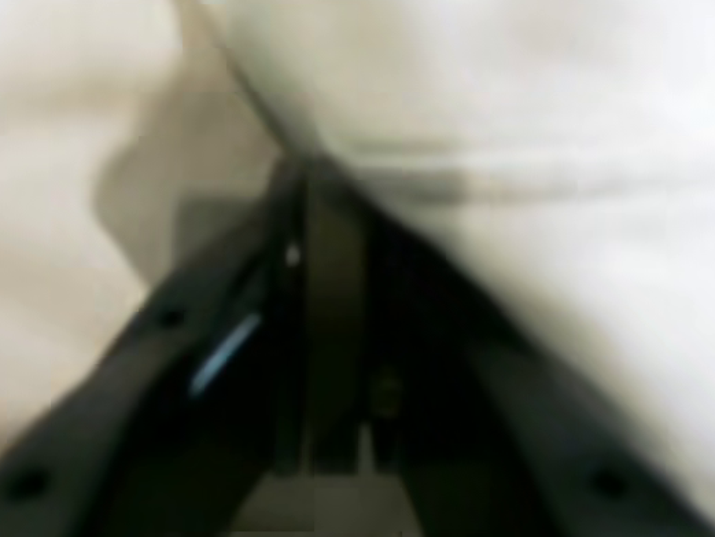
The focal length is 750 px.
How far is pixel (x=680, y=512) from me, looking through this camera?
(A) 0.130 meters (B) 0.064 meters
B
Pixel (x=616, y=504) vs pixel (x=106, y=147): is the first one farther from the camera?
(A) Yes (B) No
B
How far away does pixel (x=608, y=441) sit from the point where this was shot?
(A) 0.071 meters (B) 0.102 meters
A
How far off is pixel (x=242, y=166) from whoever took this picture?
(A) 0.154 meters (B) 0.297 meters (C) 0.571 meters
A
